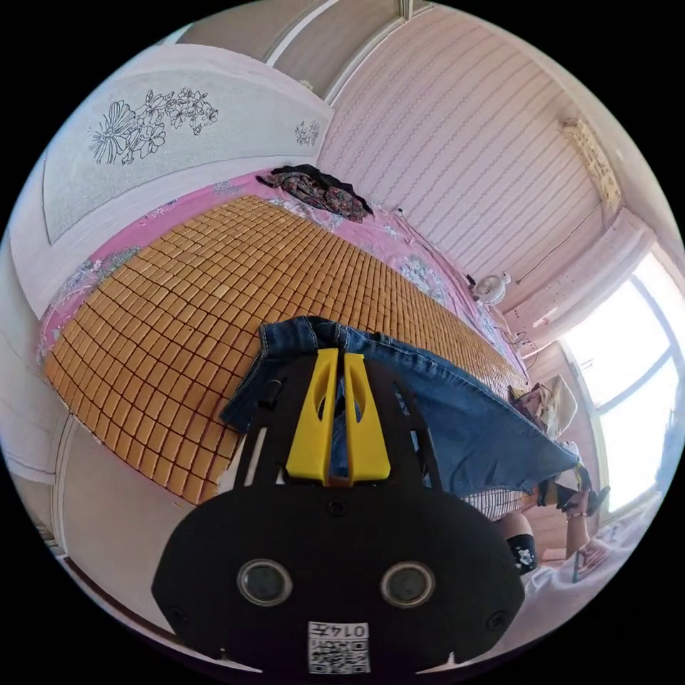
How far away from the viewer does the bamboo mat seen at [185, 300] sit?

around 341 mm

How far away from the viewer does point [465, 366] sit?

around 782 mm

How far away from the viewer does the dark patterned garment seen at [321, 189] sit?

around 920 mm

